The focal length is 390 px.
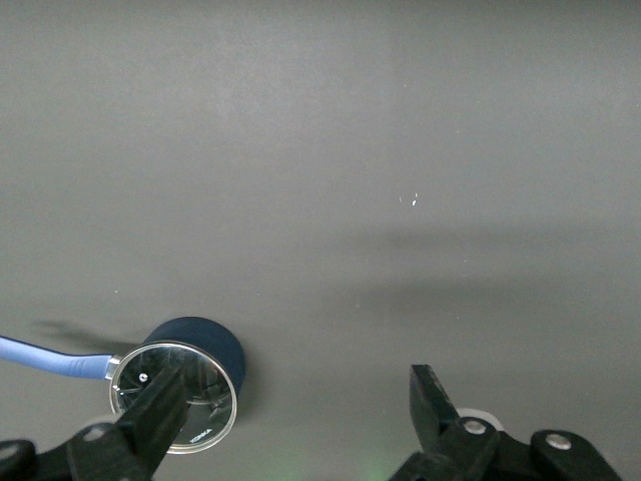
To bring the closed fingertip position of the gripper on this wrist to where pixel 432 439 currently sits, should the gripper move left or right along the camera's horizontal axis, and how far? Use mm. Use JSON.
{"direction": "right", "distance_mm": 44}

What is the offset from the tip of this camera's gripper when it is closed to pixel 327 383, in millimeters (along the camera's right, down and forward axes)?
(16, 152, 435)

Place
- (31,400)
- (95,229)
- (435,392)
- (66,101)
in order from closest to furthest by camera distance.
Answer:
(435,392) → (66,101) → (95,229) → (31,400)

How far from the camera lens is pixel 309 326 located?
574 millimetres

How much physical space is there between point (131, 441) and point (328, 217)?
0.431 meters

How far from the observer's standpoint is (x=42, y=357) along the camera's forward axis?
0.506 meters

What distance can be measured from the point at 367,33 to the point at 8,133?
1.593ft

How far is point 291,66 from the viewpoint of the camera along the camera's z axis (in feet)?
1.575

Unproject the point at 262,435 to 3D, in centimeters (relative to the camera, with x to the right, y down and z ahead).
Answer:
(-9.9, 31.0, 62.8)

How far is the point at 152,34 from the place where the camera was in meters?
0.475

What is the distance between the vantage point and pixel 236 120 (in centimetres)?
49.9

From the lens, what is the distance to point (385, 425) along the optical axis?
0.616 metres

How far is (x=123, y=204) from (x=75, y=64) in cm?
18.3

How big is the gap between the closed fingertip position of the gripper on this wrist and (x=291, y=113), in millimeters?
404

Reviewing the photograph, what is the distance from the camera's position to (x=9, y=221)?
21.43 inches

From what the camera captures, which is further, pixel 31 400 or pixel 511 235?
pixel 31 400

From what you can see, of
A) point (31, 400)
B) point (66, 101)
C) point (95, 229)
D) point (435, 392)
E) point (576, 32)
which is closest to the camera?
point (435, 392)

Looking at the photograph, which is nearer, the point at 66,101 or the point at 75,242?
the point at 66,101

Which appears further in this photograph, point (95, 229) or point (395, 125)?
point (95, 229)

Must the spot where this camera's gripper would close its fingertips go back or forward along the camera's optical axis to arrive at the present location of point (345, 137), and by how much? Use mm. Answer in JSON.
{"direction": "forward", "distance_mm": 337}

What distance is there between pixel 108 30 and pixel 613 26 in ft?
1.999

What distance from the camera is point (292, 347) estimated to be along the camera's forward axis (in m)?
0.584

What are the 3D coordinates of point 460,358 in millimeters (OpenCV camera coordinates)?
(205, 170, 581)

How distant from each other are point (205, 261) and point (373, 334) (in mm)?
265

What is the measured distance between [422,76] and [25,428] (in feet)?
2.665

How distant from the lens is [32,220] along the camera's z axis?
1.781 ft

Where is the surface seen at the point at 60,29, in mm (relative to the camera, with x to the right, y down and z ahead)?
(-325, -266, 476)
